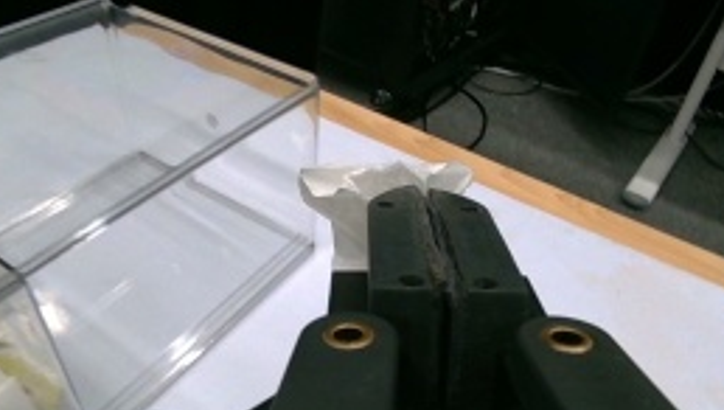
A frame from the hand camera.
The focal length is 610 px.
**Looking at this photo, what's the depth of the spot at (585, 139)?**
Depth: 171.5 cm.

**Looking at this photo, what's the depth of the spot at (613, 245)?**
Depth: 38.3 cm.

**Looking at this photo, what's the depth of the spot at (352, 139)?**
Depth: 45.5 cm.

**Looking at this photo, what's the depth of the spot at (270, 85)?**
Depth: 31.0 cm.

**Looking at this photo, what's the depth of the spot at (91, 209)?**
Depth: 37.6 cm.

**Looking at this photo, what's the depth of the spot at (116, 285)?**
Depth: 22.8 cm.

